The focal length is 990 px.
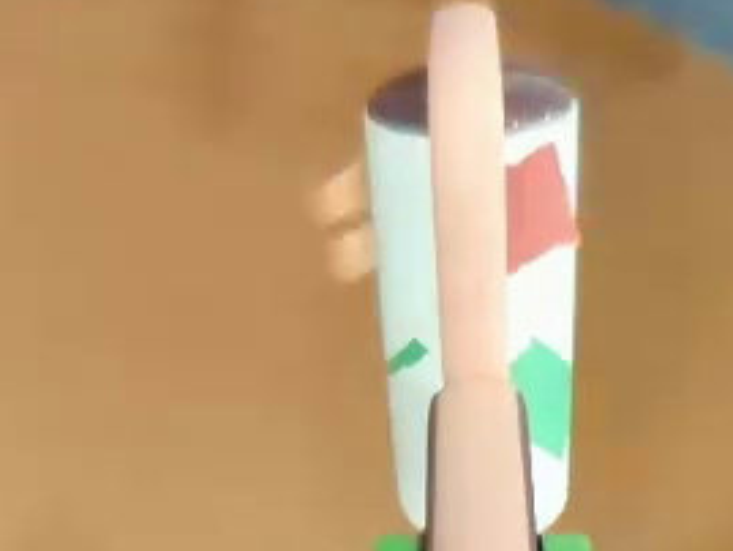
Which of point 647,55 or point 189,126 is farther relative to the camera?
point 647,55

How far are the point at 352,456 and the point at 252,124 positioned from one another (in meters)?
0.174

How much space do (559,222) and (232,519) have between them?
1.108ft

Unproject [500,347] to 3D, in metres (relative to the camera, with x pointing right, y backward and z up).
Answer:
(0.020, -0.148, -0.011)

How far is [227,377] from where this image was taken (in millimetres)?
458

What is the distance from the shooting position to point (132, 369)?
0.433 metres

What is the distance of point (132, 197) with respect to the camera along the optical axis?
0.426 meters

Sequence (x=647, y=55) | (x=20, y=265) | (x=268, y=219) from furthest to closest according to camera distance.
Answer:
(x=647, y=55) > (x=268, y=219) > (x=20, y=265)

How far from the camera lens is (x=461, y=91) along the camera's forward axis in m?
0.146

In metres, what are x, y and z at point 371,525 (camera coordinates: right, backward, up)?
(0.002, -0.509, -0.131)

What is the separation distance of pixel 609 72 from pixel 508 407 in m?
0.465

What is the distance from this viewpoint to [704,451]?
651 mm

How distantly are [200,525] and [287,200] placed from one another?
0.523 feet

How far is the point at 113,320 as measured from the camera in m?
0.425

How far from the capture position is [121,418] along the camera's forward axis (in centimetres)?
43.1

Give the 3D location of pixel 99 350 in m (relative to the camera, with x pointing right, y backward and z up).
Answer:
(-0.118, -0.424, -0.032)

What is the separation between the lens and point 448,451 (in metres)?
0.140

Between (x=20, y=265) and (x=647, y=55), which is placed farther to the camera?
(x=647, y=55)

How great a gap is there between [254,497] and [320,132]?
0.179 m

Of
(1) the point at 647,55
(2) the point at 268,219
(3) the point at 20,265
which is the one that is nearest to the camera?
(3) the point at 20,265

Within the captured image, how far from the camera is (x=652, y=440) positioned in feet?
2.033

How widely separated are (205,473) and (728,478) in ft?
1.332

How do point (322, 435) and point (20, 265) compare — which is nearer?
point (20, 265)
